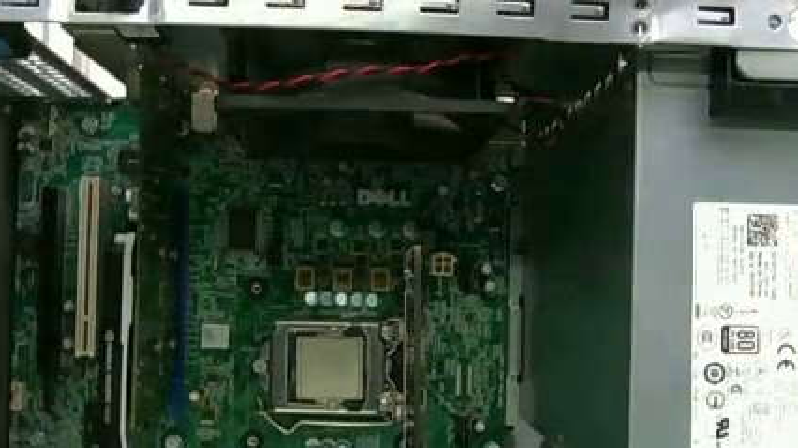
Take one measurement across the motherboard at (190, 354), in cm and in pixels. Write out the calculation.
True size ≈ 24.3 cm
Opposite edges: (13, 348), (506, 366)
Size in pixels = √((506 − 13)² + (366 − 348)²) = 493 px
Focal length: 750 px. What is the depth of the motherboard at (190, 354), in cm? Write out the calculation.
Depth = focal length × true size / size in pixels = 750 × 24.3 / 493 = 37.0 cm
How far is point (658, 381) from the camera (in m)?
0.23
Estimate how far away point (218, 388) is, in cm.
36.7
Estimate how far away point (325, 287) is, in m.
0.37
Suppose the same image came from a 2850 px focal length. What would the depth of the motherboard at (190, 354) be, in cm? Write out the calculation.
Depth = focal length × true size / size in pixels = 2850 × 24.3 / 493 = 140.5 cm
